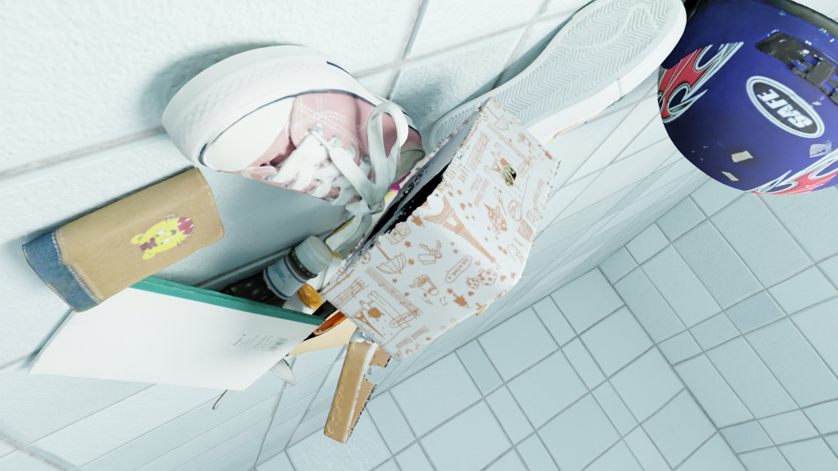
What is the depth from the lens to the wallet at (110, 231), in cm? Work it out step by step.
Edges: (41, 280), (214, 197)
Real size across the line of sight ≈ 13.1 cm
Size in pixels = √((214 - 41)² + (280 - 197)²) = 192 px
Focal length ≈ 600 px
Distance = focal length × real size / size in pixels = 600 × 13.1 / 192 = 40.9 cm
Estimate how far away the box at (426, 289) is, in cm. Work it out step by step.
Edges: (558, 167), (336, 390)
Real size across the line of sight ≈ 25.5 cm
Size in pixels = √((558 - 336)² + (390 - 167)²) = 315 px
Distance = focal length × real size / size in pixels = 600 × 25.5 / 315 = 48.6 cm
